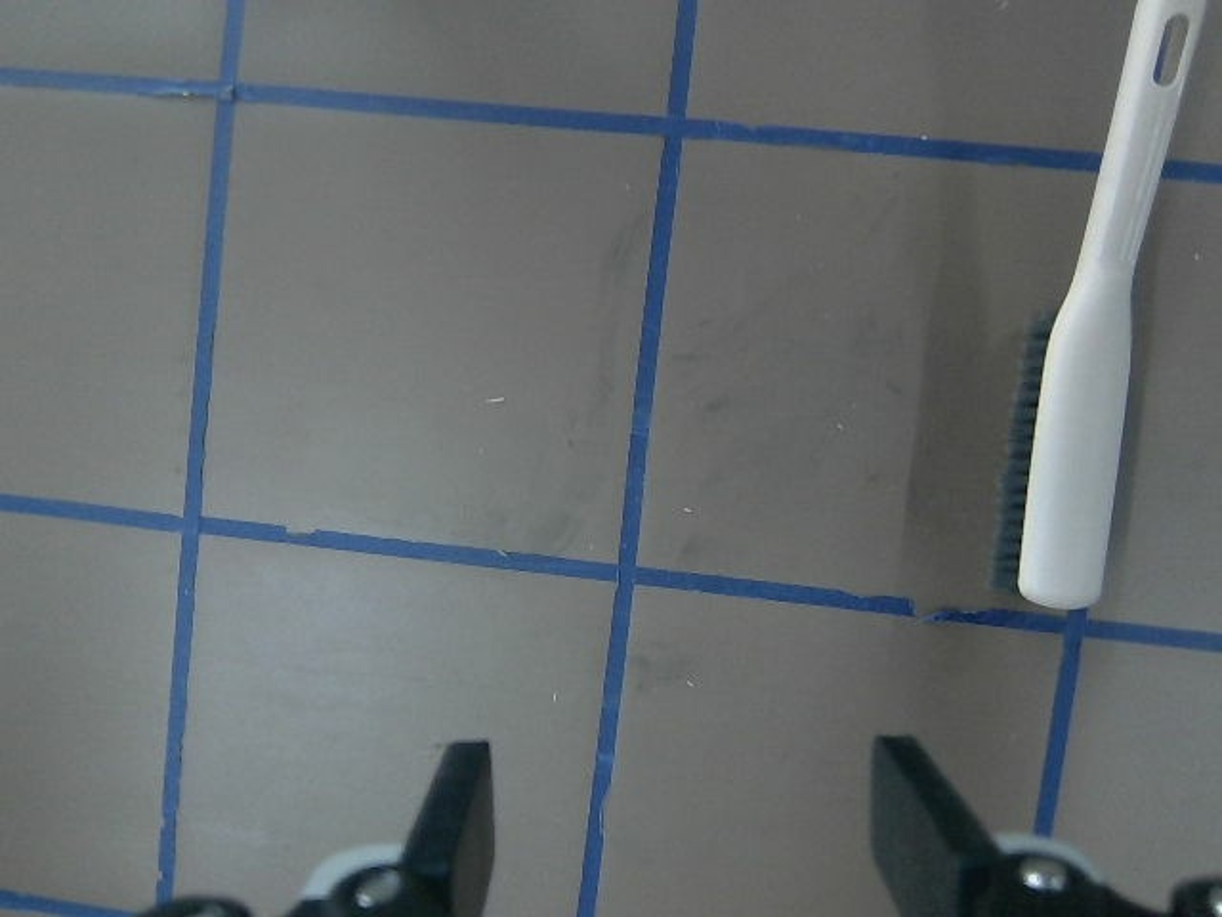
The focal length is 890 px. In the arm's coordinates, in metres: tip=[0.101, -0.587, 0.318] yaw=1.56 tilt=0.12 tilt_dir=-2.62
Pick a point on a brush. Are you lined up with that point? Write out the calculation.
Brush: at (1062, 514)
Going straight down, the gripper lands at: (678, 565)
Gap right in the image ≈ 0.176 m
Gap up in the image ≈ 0.029 m
Image right, in the arm's axes = (cos(yaw), sin(yaw)) = (cos(1.56), sin(1.56)) = (0.011, 1.000)
Image up, in the arm's axes = (-sin(yaw), cos(yaw)) = (-1.000, 0.011)
Move = gap right * image right + gap up * image up = 0.176 * (0.011, 1.000) + 0.029 * (-1.000, 0.011) = (-0.027, 0.176) m
Target = tip + move = (0.101, -0.587) + (-0.027, 0.176) = (0.074, -0.411) m
Length of the move = sqrt((-0.027)^2 + 0.176^2) = 0.178 m
Lined up (within 0.02 m)? 0.178 >= 0.02, so no
